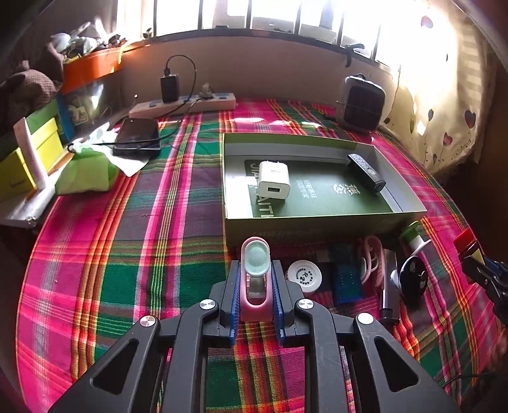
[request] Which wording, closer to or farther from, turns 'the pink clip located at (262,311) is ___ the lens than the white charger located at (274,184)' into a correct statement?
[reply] closer to
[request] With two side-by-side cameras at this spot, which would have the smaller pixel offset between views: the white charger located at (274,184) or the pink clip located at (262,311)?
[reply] the white charger
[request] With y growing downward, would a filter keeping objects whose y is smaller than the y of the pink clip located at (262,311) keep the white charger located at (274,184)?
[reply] yes
